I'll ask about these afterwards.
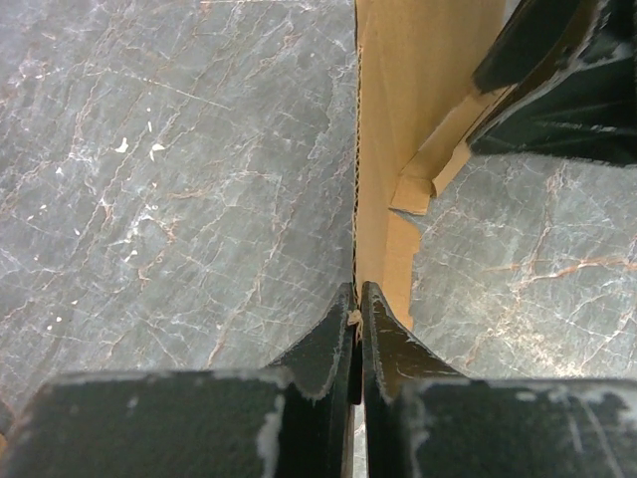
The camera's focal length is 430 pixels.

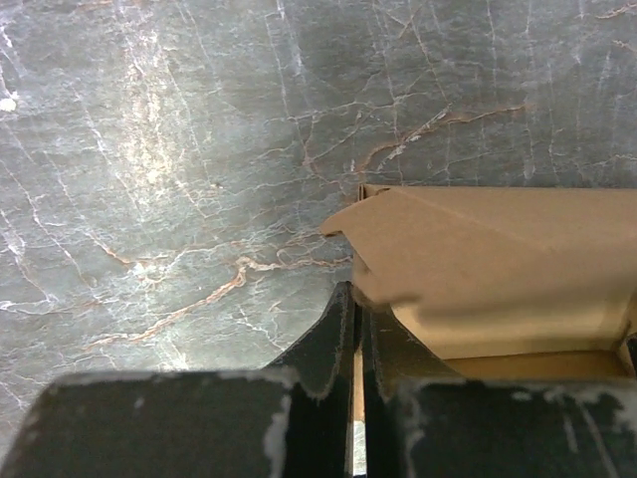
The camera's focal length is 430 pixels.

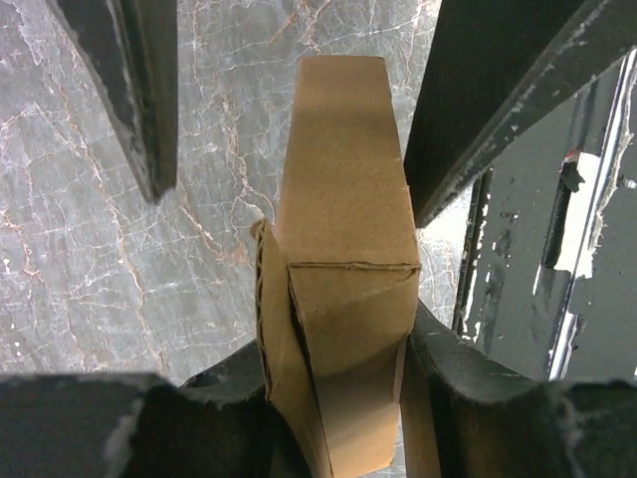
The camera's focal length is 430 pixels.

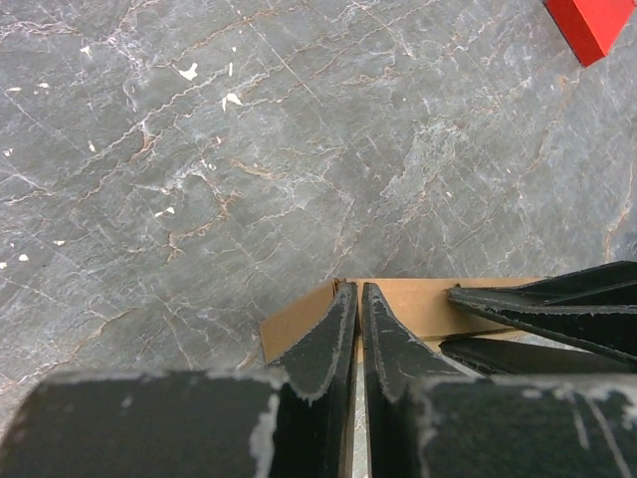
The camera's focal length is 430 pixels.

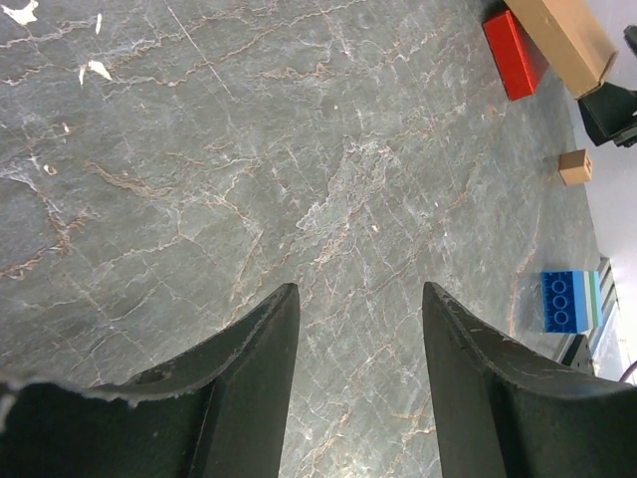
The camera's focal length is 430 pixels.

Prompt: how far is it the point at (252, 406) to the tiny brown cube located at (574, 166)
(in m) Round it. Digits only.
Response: 0.53

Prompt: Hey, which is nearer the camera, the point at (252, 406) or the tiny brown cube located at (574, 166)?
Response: point at (252, 406)

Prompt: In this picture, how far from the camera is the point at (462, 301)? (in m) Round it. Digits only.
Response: 0.32

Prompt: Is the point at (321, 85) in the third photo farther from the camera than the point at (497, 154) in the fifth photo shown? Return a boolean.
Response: false

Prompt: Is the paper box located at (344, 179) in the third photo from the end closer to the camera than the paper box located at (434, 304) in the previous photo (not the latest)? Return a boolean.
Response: true

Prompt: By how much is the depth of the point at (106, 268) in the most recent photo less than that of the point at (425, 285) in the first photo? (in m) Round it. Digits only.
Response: 0.09

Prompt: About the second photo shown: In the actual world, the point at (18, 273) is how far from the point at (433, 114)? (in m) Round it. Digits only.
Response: 0.14

